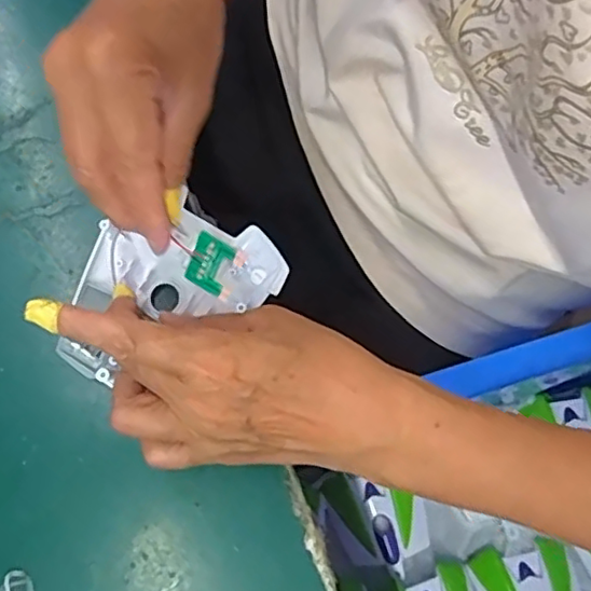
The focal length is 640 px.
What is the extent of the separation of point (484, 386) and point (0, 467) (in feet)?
0.903

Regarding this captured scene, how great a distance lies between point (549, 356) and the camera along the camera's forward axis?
40.3cm

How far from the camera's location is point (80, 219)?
347mm

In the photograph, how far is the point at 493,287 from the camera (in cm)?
43.2

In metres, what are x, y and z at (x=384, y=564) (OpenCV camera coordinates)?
(0.078, 0.249, 0.626)

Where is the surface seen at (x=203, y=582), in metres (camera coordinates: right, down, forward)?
(-0.046, 0.138, 0.313)

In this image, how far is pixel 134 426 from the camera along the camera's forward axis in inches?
11.10

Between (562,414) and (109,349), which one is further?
(562,414)

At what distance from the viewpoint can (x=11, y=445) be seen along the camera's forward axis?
319 mm

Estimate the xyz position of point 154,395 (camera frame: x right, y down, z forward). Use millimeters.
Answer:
(-65, 45, 289)

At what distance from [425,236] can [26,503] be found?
28.7cm

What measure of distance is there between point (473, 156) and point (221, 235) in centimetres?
15.7

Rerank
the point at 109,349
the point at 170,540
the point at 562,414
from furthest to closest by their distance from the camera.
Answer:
the point at 562,414, the point at 170,540, the point at 109,349

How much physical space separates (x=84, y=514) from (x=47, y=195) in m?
0.174

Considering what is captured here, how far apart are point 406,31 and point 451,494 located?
24.8 centimetres

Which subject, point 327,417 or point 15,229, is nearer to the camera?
point 327,417

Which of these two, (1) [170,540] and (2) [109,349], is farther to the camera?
(1) [170,540]

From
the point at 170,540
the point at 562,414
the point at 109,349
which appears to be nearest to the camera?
the point at 109,349

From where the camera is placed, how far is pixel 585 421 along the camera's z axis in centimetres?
67.1

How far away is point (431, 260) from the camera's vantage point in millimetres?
436

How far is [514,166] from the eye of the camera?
378mm

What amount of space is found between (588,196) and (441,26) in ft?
0.413

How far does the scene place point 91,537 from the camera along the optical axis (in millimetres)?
313
